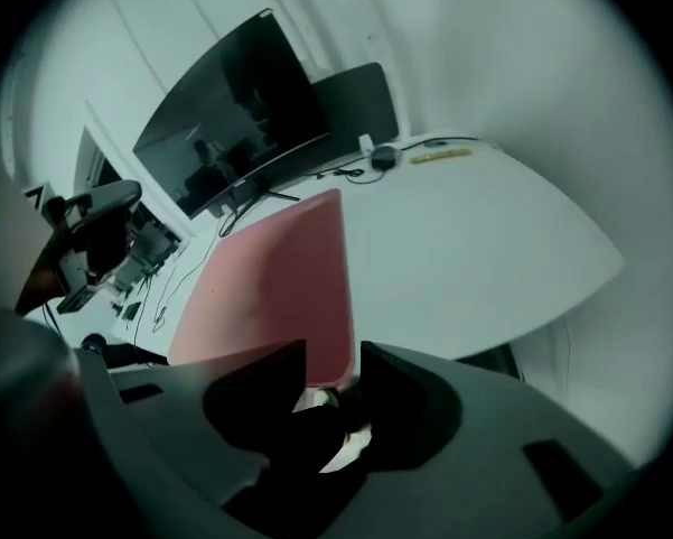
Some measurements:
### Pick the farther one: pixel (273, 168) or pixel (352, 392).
Pixel (273, 168).

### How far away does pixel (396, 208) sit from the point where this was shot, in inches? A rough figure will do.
~11 in.

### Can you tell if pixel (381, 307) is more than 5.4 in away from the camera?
Yes.

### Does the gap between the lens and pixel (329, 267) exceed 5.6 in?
Yes.

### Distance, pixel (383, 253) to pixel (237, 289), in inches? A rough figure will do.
~11 in.

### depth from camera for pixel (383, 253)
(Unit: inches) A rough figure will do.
~9 in.

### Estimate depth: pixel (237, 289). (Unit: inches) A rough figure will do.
~12 in.

